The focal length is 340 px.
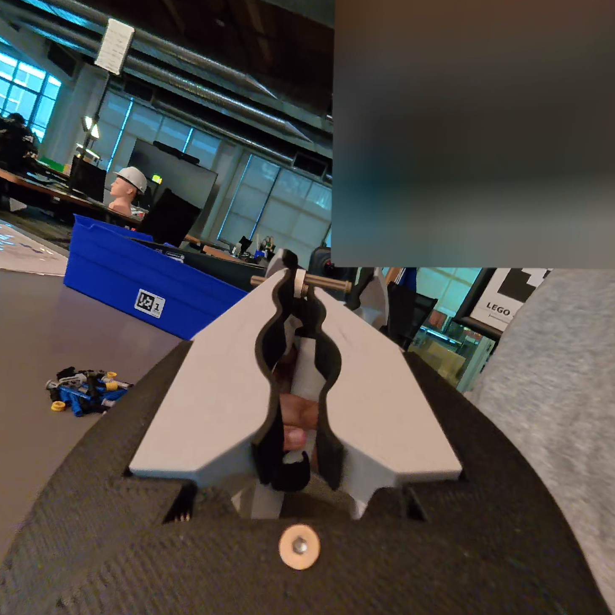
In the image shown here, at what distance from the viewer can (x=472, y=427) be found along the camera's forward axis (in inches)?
2.86

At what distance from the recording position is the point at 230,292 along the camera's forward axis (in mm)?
464

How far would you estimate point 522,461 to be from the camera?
0.216ft

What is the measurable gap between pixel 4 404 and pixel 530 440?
33.3cm

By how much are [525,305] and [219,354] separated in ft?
0.93

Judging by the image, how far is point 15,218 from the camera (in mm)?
4034

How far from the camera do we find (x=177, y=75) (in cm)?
494.3

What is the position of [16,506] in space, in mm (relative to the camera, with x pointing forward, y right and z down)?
(159, -140, 95)

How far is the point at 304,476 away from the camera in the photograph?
237 millimetres

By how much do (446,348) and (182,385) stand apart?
5102 mm

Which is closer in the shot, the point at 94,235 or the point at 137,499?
the point at 137,499

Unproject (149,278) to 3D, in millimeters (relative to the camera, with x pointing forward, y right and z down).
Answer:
(473, -223, -40)

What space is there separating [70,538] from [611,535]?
20.3 cm

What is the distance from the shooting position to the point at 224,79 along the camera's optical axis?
4535mm

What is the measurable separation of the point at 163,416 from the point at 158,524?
2.4 cm

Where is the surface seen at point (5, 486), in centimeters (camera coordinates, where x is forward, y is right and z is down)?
(16.6, -15.2, 9.0)

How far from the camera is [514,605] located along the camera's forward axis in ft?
0.14

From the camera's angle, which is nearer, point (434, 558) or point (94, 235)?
point (434, 558)

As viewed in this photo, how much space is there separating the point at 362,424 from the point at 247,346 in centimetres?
3.8

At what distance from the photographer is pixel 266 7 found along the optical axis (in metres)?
3.46
